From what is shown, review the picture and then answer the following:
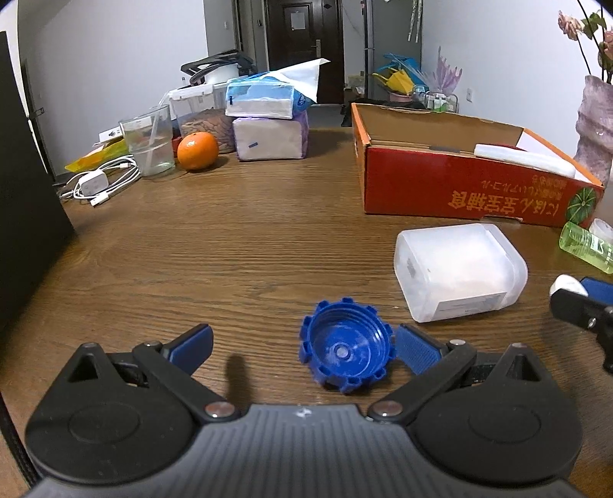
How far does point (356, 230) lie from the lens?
0.256m

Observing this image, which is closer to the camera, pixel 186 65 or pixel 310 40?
pixel 186 65

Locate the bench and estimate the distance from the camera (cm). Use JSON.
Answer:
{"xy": [229, 249], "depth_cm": 24.6}

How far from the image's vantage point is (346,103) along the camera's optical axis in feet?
12.595

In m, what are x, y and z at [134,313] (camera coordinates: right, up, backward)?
(-0.133, -0.045, -0.191)

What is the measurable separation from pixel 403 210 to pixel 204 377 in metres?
0.225

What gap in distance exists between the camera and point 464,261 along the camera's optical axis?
16.0cm

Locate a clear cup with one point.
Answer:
(149, 141)

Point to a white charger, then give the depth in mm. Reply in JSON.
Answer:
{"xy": [91, 186], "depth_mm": 361}

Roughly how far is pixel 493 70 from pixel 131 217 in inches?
67.34

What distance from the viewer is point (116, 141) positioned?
1.484 ft

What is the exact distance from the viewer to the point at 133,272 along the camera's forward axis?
228 mm

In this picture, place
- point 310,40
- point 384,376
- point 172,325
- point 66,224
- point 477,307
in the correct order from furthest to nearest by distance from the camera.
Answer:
1. point 310,40
2. point 66,224
3. point 172,325
4. point 477,307
5. point 384,376

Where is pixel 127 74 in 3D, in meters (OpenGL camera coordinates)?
(-1.742, 1.780, -1.980)

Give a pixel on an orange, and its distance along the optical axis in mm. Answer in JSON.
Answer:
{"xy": [197, 151], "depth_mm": 370}

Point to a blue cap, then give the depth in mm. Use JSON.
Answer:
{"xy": [345, 352], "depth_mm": 150}

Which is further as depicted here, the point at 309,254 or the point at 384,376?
the point at 309,254

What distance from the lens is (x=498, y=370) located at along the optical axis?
0.070 m

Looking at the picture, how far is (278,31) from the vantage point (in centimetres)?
336.8

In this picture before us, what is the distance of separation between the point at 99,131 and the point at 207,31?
1642 mm

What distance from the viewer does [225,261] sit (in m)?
0.234

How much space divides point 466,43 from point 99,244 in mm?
2107
